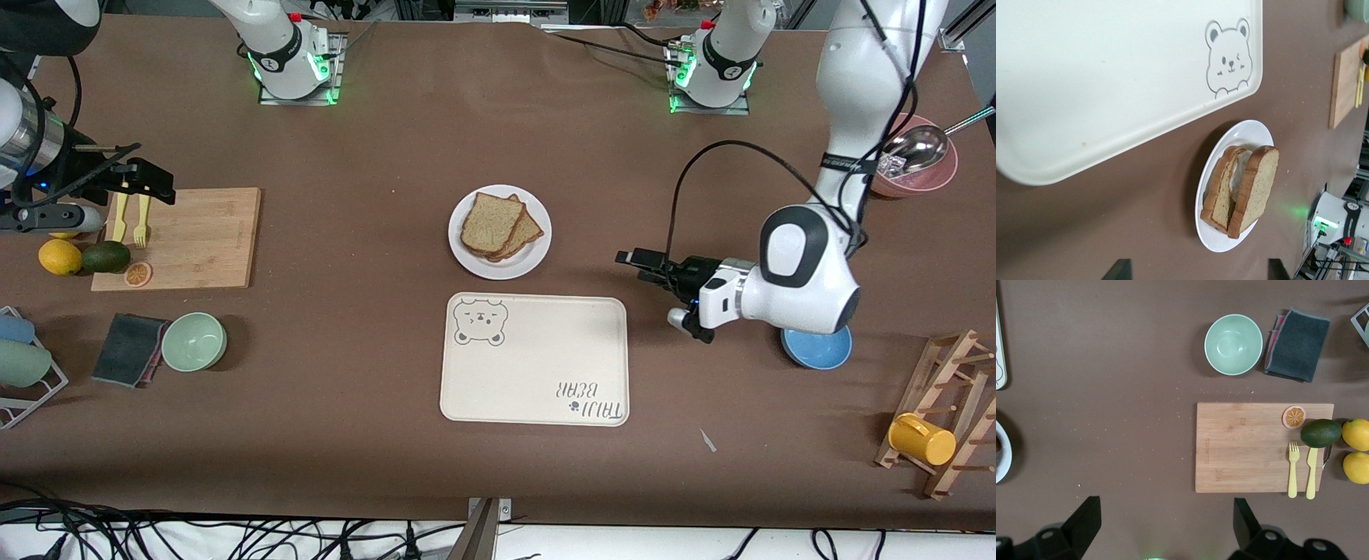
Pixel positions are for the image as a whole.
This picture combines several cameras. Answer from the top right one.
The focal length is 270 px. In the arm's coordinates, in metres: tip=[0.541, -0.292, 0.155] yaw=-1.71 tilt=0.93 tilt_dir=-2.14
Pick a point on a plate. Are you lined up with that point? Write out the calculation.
Plate: pixel (1221, 239)
Spot straight below the gripper: (1081, 191)
Gap right in the picture ≈ 0.191 m
Gap up in the picture ≈ -0.171 m
Picture right, in the arm's axes = (cos(yaw), sin(yaw)) = (cos(-1.71), sin(-1.71)) = (-0.139, -0.990)
Picture up, in the arm's axes = (-sin(yaw), cos(yaw)) = (0.990, -0.139)
Move = gap right · picture right + gap up · picture up = 0.191 · (-0.139, -0.990) + (-0.171) · (0.990, -0.139) = (-0.196, -0.165) m
Goal = tip + move = (0.541, -0.292) + (-0.196, -0.165) = (0.345, -0.457) m
Distance to move = √((-0.196)² + (-0.165)²) = 0.256 m
Lined up (within 0.02 m)? 0.256 ≥ 0.02, so no
